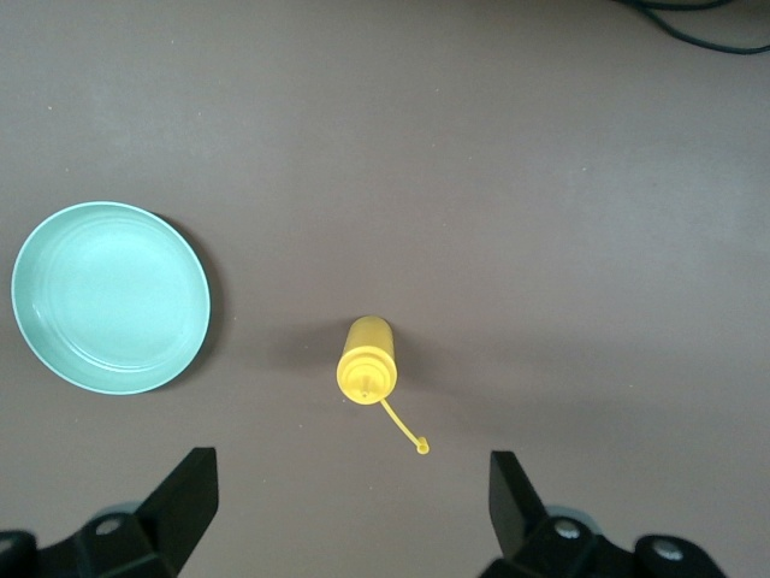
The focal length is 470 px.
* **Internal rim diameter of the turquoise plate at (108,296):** 7.3 in
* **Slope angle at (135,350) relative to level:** 3°
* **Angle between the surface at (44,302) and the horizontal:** 21°
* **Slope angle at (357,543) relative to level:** 0°
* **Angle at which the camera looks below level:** 81°
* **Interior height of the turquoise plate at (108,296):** 0.8 in
